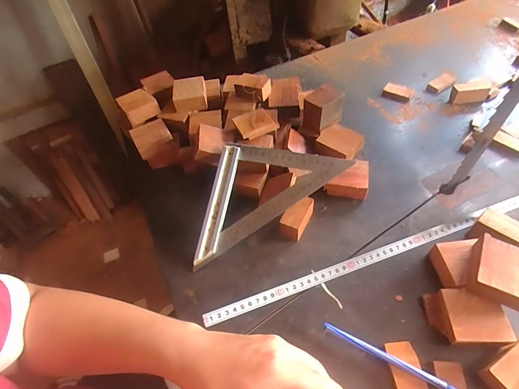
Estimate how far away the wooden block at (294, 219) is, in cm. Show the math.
Edges: (308, 197), (287, 238)
Physical size ≈ 6.5 cm
Size in pixels = √((308 − 287)² + (238 − 197)²) = 46 px
Focal length ≈ 300 px
Depth = focal length × physical size ÷ size in pixels = 300 × 6.5 ÷ 46 = 42.4 cm
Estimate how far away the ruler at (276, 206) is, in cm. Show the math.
Edges: (192, 269), (354, 160)
Physical size ≈ 28.0 cm
Size in pixels = √((354 − 192)² + (269 − 160)²) = 195 px
Depth = focal length × physical size ÷ size in pixels = 300 × 28.0 ÷ 195 = 43.1 cm
